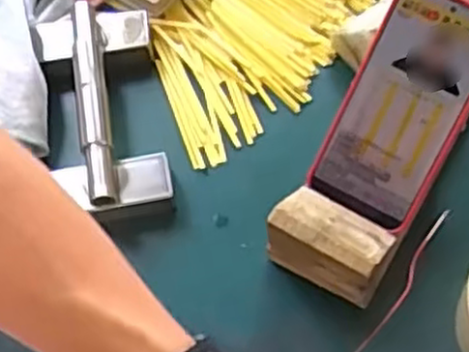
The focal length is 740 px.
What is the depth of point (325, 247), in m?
0.495
